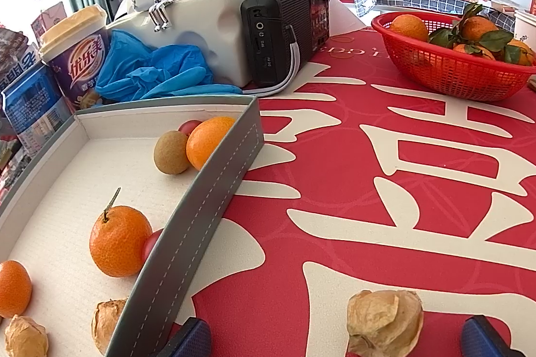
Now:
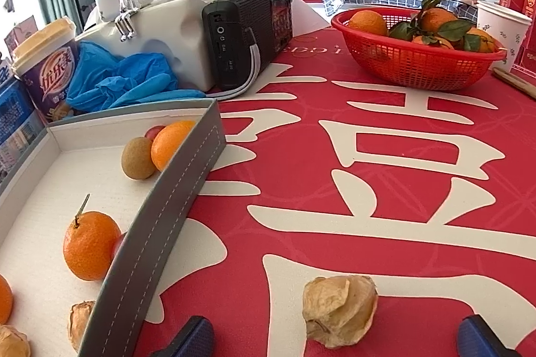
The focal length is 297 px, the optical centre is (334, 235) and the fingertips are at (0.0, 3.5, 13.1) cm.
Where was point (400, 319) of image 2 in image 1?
[441, 335]
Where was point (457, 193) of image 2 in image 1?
[498, 208]
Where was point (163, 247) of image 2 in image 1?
[197, 248]
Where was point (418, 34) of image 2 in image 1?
[460, 42]
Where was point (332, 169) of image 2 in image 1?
[374, 177]
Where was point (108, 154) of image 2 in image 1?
[137, 145]
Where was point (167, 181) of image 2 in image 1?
[206, 179]
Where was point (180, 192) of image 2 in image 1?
[217, 191]
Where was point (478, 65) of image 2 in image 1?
[518, 78]
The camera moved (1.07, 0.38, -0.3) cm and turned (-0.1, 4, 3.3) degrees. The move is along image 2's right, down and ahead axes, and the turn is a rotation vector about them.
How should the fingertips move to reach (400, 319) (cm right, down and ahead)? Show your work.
In image 1: (441, 335)
Lens distortion: too large to triangulate
Depth ≈ 11.8 cm
Right of the camera ≈ 2.8 cm
Down from the camera ≈ 3.5 cm
Offset = (right, down, depth) − fingertips = (2.8, 3.5, 11.8) − (0.0, 3.5, 13.1) = (2.8, 0.0, -1.3) cm
Between the fingers? maybe
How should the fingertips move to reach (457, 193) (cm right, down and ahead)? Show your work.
In image 1: (498, 208)
Lens distortion: too large to triangulate
Depth ≈ 16.1 cm
Right of the camera ≈ 7.2 cm
Down from the camera ≈ -2.5 cm
Offset = (right, down, depth) − fingertips = (7.2, -2.5, 16.1) − (0.0, 3.5, 13.1) = (7.2, -6.0, 3.0) cm
Between the fingers? no
